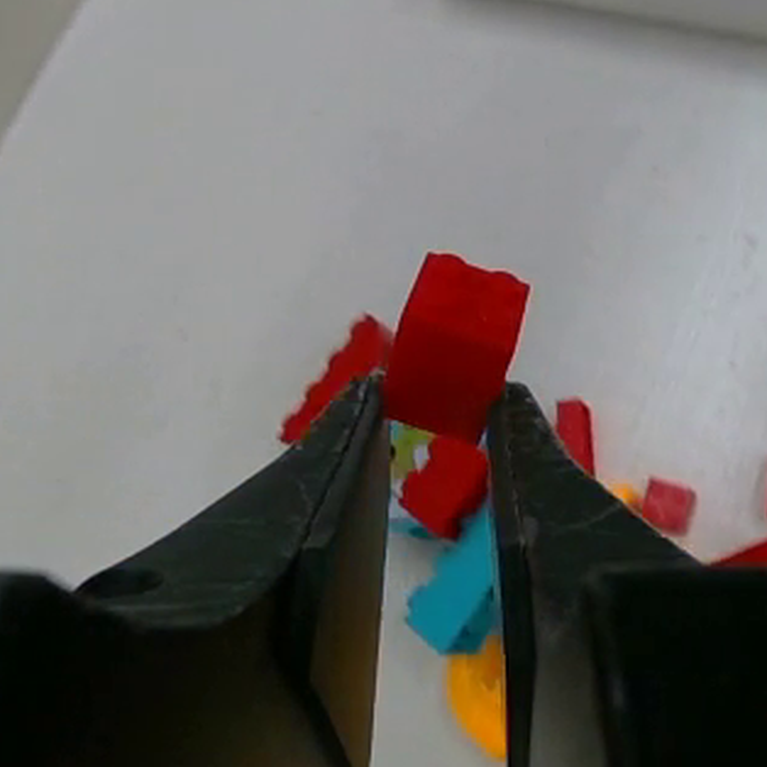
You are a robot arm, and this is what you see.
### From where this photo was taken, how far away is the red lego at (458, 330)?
It's 12.7 cm away.

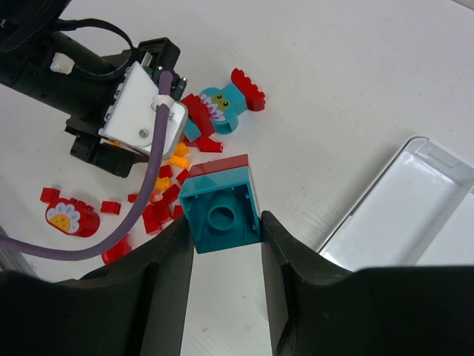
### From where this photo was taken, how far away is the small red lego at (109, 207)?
It's 39.2 cm away.

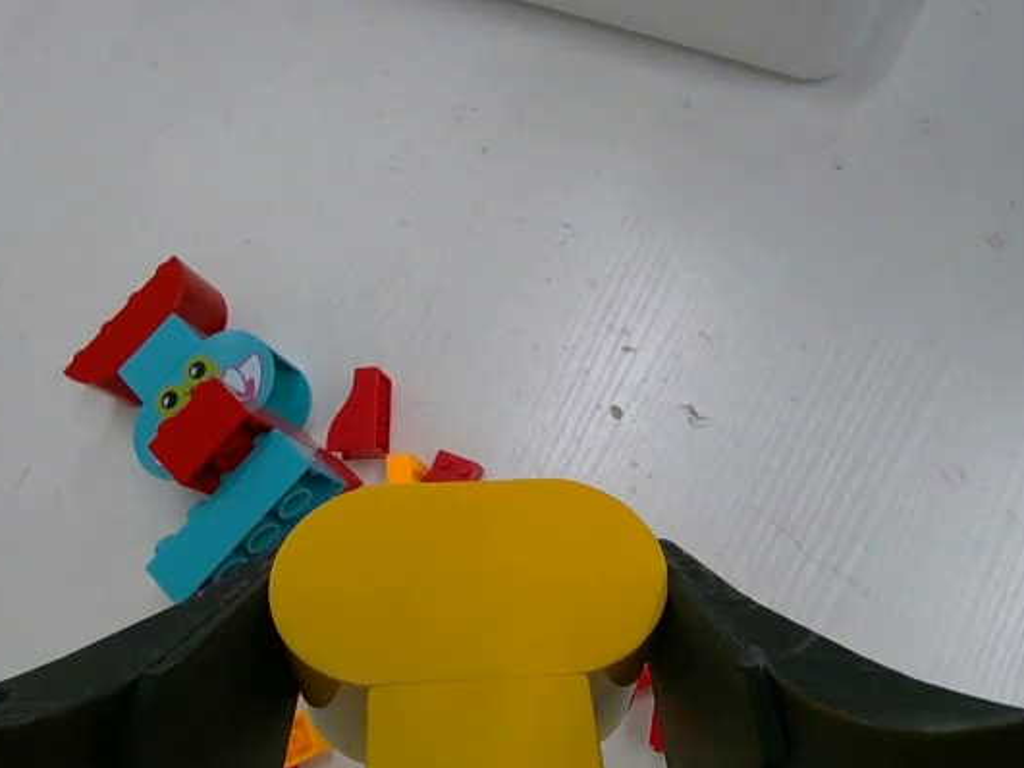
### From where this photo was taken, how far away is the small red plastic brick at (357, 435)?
It's 27.8 cm away.

